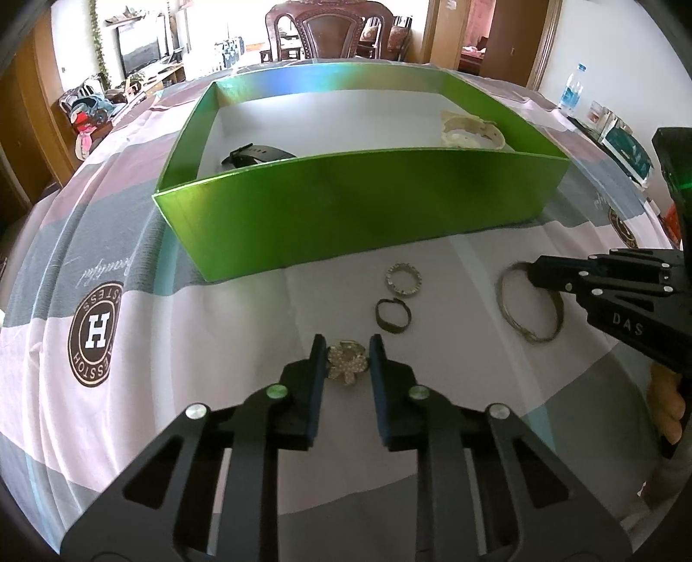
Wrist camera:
How far does the camera sit from the sparkly flower brooch located at <346, 362>?
A. 124 millimetres
B. 256 millimetres
C. 178 millimetres
D. 368 millimetres
A. 124 millimetres
Is the gap between the camera and the tablecloth located at <173, 346> smaller than 80 millimetres?
A. Yes
B. No
B. No
distance camera point <314, 123>
A. 173 millimetres
B. 267 millimetres
B. 267 millimetres
What distance separates the black watch located at <255, 154> from the camera?
A. 171 millimetres
B. 242 millimetres
C. 120 millimetres
D. 342 millimetres
A. 171 millimetres
what is distance of point <381, 412> to the camera
A. 42 millimetres
B. 13 millimetres
C. 23 millimetres
D. 76 millimetres
D. 76 millimetres
